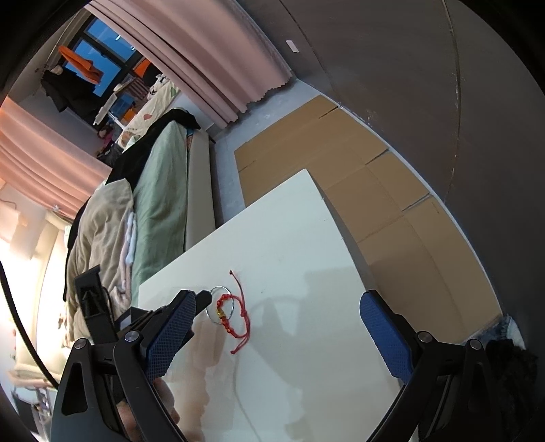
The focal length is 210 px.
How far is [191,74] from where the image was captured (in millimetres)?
1018

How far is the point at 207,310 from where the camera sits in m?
0.265

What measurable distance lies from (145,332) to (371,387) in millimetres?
171

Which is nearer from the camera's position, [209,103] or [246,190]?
[246,190]

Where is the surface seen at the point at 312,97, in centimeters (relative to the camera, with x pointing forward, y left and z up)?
(110.6, -23.6, 86.4)

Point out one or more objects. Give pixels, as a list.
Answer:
- red bracelet (235,315)

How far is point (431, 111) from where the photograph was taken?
0.324 metres

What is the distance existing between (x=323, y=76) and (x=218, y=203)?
2.968 ft

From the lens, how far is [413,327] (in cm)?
43.9

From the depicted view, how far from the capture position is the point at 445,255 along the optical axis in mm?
458

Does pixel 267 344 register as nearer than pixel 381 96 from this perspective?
Yes

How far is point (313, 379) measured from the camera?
0.520ft

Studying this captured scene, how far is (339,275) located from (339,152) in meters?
0.772

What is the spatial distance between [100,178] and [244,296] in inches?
80.59

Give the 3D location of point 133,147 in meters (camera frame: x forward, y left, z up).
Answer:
(0.981, 0.865, 0.525)

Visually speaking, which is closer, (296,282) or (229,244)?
(296,282)

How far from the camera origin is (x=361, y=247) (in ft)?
2.040

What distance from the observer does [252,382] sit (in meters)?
0.188
